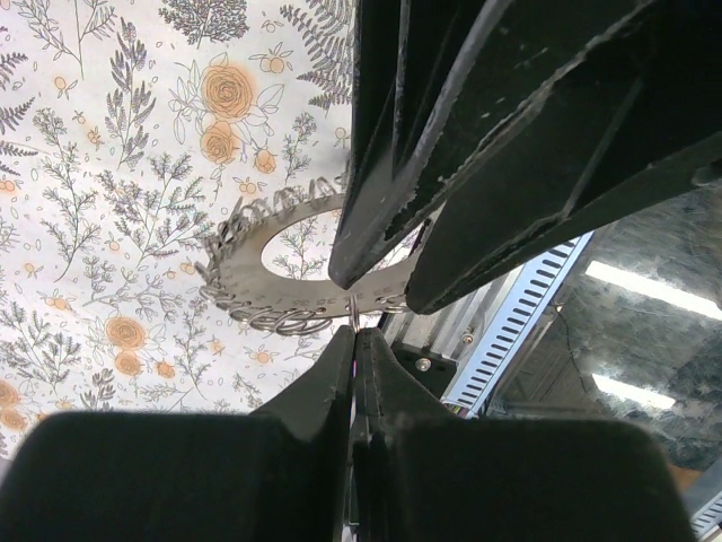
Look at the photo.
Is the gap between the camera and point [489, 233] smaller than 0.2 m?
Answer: yes
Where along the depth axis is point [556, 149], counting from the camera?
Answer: The depth is 0.098 m.
